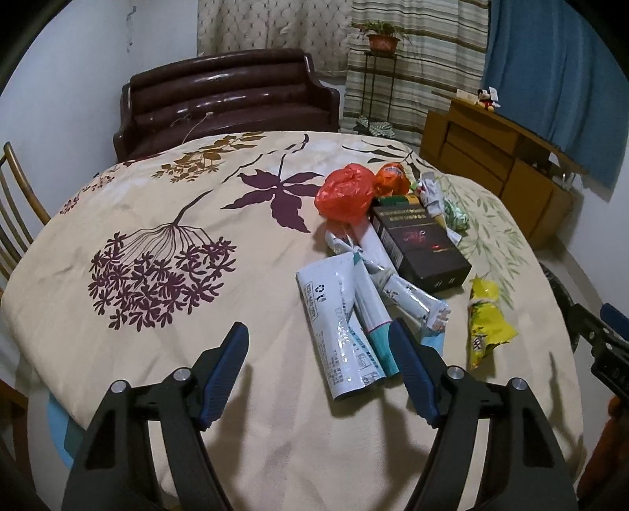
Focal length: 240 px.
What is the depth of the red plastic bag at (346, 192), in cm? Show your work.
Real span ≈ 4.2 cm
Edge pixels: (324, 181), (370, 204)
Span in the image = sqrt((370 - 324)^2 + (204 - 181)^2) = 51 px
Depth = focal length * real span / span in the image = 240 * 4.2 / 51 = 19.8 cm
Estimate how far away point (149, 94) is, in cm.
132.7
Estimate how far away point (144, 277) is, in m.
0.168
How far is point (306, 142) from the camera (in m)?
0.430
